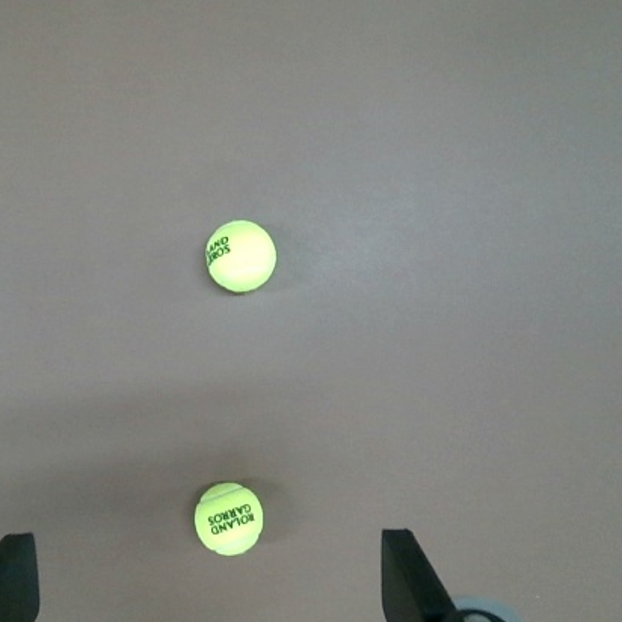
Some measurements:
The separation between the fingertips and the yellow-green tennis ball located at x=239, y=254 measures 16in.
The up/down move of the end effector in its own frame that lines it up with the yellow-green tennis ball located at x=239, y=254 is 3in up.
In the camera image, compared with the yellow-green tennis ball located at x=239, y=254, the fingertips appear lower.
